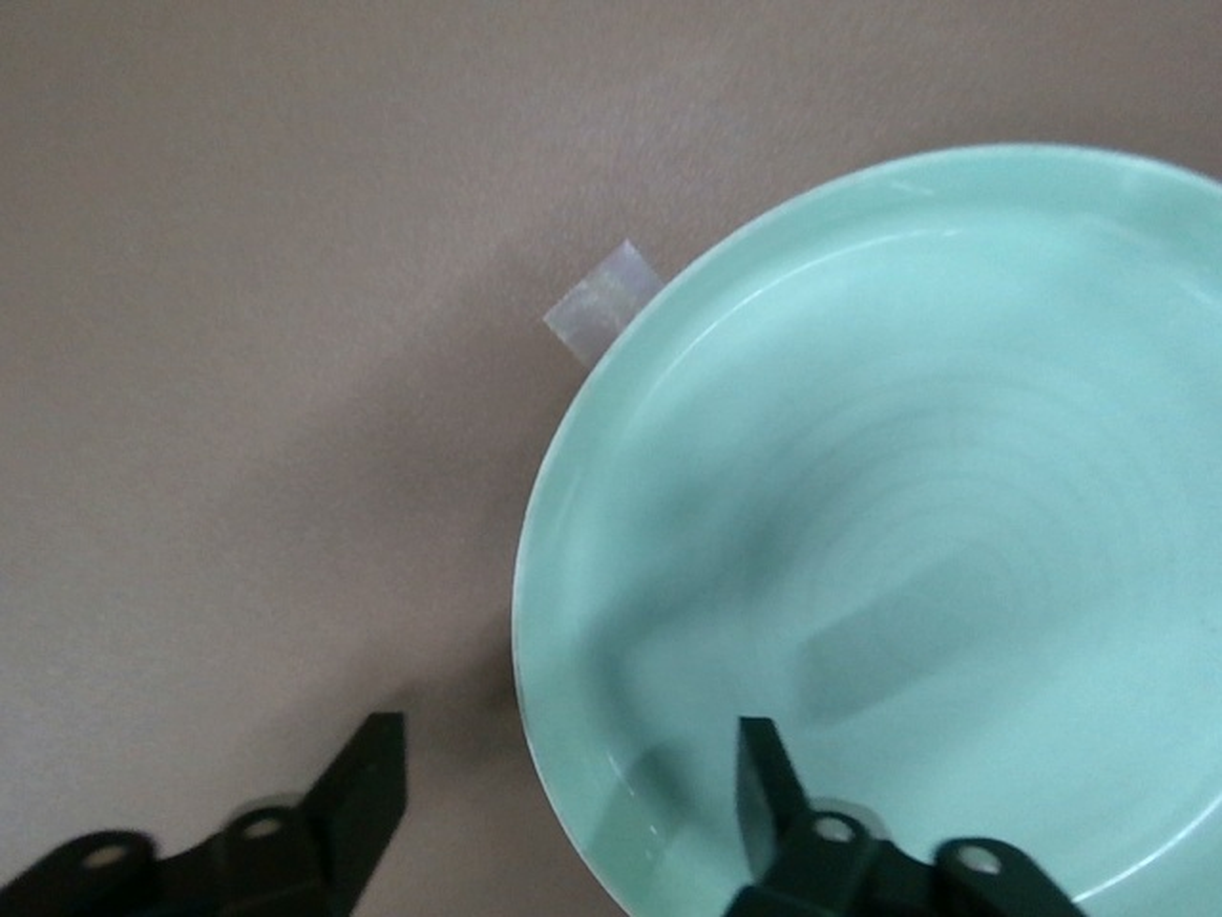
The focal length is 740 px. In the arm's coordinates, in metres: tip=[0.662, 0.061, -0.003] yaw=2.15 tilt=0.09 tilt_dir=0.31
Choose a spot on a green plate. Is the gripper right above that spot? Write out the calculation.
Green plate: at (881, 495)
Going straight down, the gripper lands at: (570, 746)
Offset right in the image ≈ 0.065 m
Offset up in the image ≈ 0.057 m
Image right, in the arm's axes = (cos(yaw), sin(yaw)) = (cos(2.15), sin(2.15)) = (-0.547, 0.837)
Image up, in the arm's axes = (-sin(yaw), cos(yaw)) = (-0.837, -0.547)
Move = offset right × image right + offset up × image up = 0.065 × (-0.547, 0.837) + 0.057 × (-0.837, -0.547) = (-0.083, 0.023) m
Target = tip + move = (0.662, 0.061) + (-0.083, 0.023) = (0.579, 0.084) m
Distance to move = √((-0.083)² + 0.023²) = 0.086 m
Lined up (within 0.02 m)? 0.086 ≥ 0.02, so no
